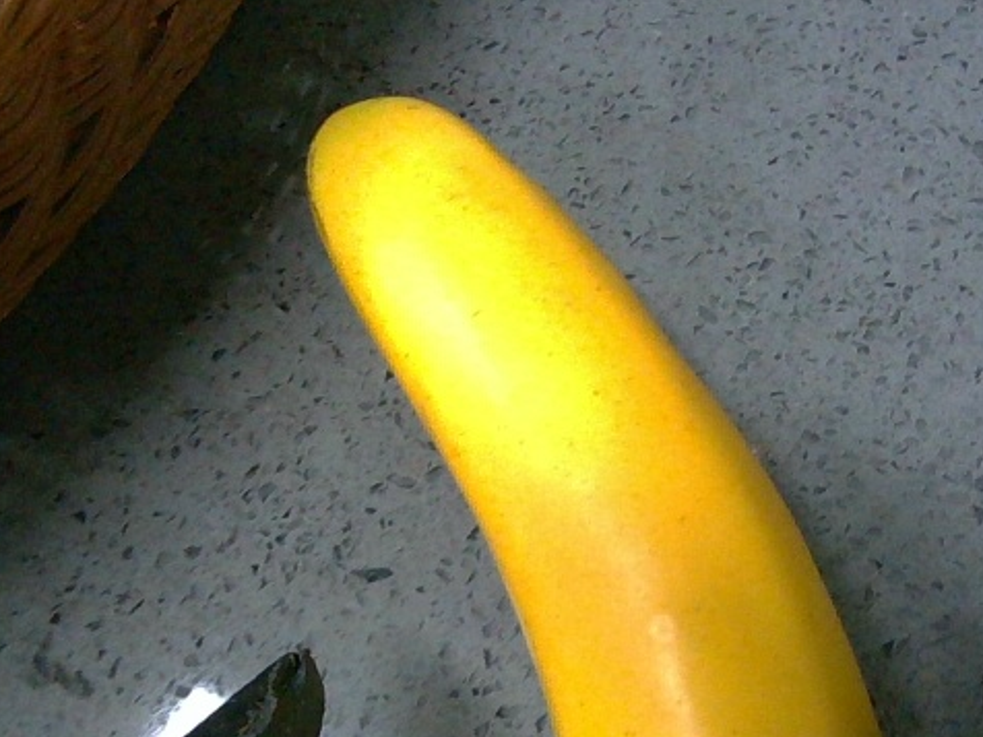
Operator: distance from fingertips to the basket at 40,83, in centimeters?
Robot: 11.7 cm
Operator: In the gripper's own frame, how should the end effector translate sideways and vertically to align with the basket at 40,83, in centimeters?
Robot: left by 8.4 cm; up by 6.1 cm
